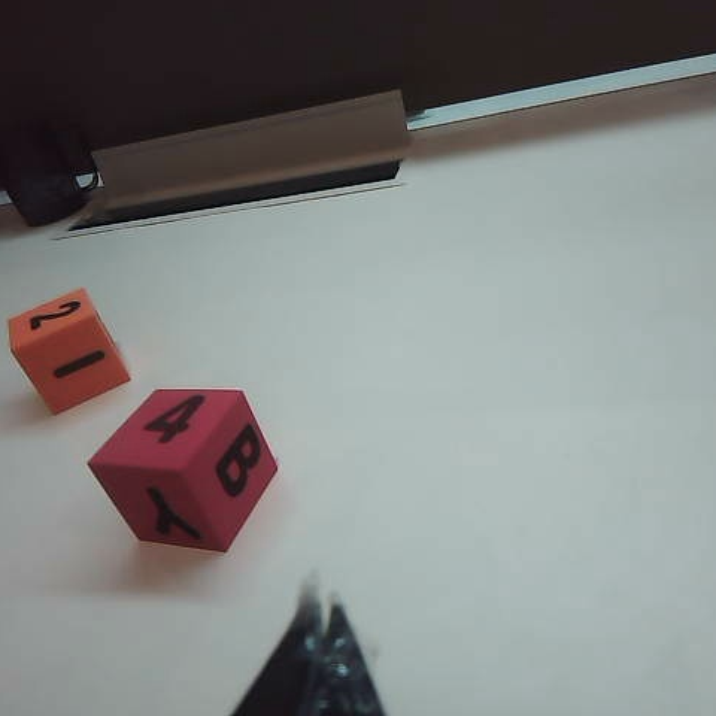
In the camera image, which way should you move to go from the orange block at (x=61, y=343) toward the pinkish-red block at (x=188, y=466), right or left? Right
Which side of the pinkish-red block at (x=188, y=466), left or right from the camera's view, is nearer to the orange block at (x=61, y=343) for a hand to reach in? Left
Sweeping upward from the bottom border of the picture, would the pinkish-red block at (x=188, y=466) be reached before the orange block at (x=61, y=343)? Yes
